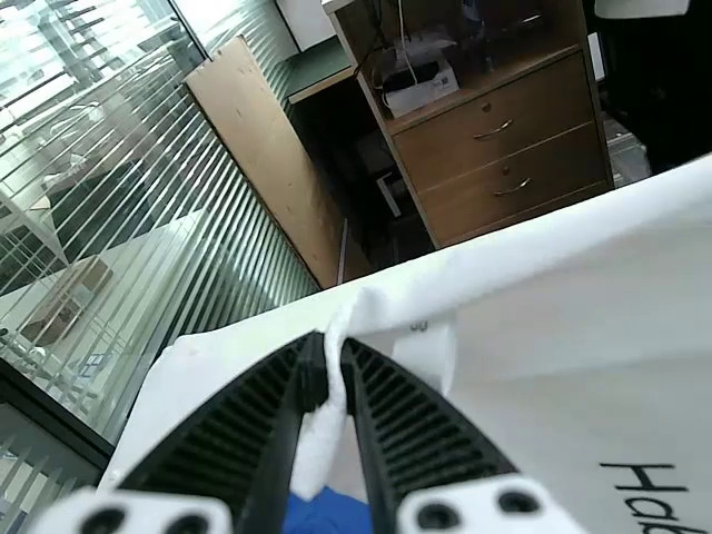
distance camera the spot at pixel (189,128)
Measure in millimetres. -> Approx. 1212 millimetres.
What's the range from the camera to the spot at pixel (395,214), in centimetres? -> Approx. 204.6 centimetres.
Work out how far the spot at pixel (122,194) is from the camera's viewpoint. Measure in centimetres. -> Approx. 95.7 centimetres.
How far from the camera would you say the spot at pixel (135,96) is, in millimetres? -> Approx. 1088 millimetres.
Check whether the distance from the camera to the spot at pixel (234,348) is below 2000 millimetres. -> Yes.
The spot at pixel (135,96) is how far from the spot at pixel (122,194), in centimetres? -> Approx. 26.6 centimetres.
